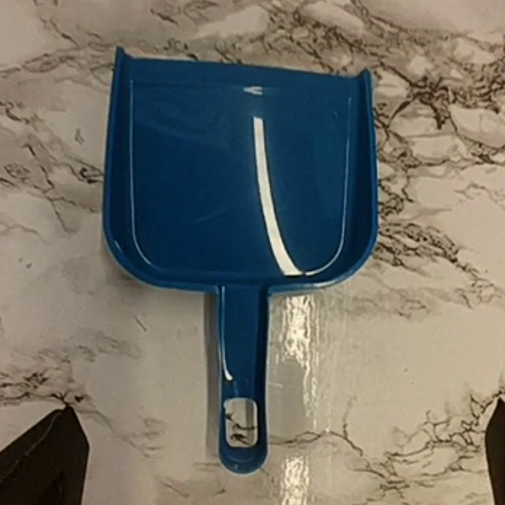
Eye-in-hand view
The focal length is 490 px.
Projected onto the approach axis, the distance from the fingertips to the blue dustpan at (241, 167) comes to 0.142 meters.
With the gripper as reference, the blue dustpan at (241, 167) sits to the left.
